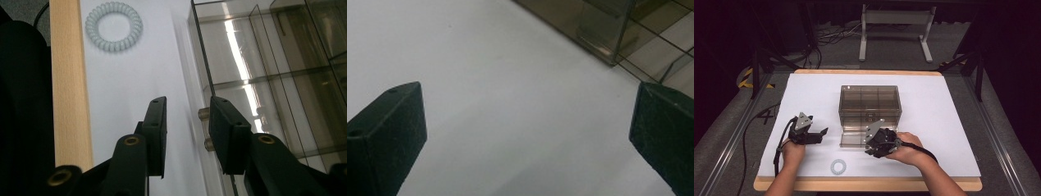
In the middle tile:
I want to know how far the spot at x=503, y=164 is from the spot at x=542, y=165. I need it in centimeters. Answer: Estimated: 2.0 cm.
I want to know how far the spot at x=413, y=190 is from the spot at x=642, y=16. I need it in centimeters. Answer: Estimated: 15.5 cm.
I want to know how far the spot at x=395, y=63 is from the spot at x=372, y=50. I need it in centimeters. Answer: Estimated: 2.8 cm.
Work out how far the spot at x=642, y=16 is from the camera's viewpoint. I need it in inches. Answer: Around 6.1 in.
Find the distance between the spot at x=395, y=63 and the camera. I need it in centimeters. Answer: 18.7 cm, roughly.
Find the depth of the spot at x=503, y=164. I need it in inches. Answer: Close to 5.4 in.
